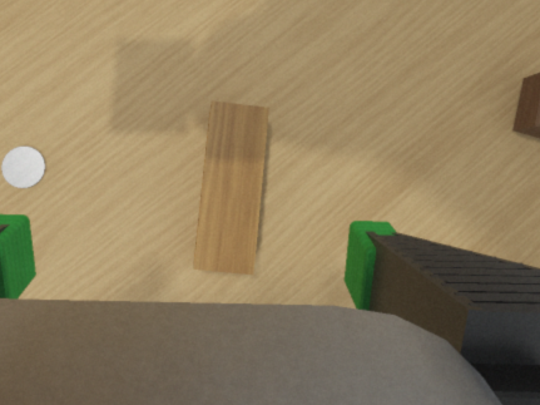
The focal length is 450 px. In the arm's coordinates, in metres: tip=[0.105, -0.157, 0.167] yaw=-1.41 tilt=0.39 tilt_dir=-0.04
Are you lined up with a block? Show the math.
Block: at (231, 188)
Where the gripper would land: (191, 223)
Error right in the picture ≈ 0.020 m
Error up in the picture ≈ 0.018 m
Picture right, in the arm's axes = (cos(yaw), sin(yaw)) = (cos(-1.41), sin(-1.41)) = (0.160, -0.987)
Picture up, in the arm's axes = (-sin(yaw), cos(yaw)) = (0.987, 0.160)
Move = error right × picture right + error up × picture up = 0.020 × (0.160, -0.987) + 0.018 × (0.987, 0.160) = (0.021, -0.017) m
New position = tip + move = (0.105, -0.157) + (0.021, -0.017) = (0.126, -0.174) m
Distance to move = √(0.021² + (-0.017)²) = 0.027 m
Lined up (within 0.02 m)? 0.027 ≥ 0.02, so no
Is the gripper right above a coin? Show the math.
Coin: at (23, 167)
Where the gripper would land: (191, 223)
Error right in the picture ≈ -0.092 m
Error up in the picture ≈ 0.029 m
Picture right, in the arm's axes = (cos(yaw), sin(yaw)) = (cos(-1.41), sin(-1.41)) = (0.160, -0.987)
Picture up, in the arm's axes = (-sin(yaw), cos(yaw)) = (0.987, 0.160)
Move = error right × picture right + error up × picture up = -0.092 × (0.160, -0.987) + 0.029 × (0.987, 0.160) = (0.014, 0.095) m
New position = tip + move = (0.105, -0.157) + (0.014, 0.095) = (0.119, -0.062) m
Distance to move = √(0.014² + 0.095²) = 0.096 m
Lined up (within 0.02 m)? 0.096 ≥ 0.02, so no
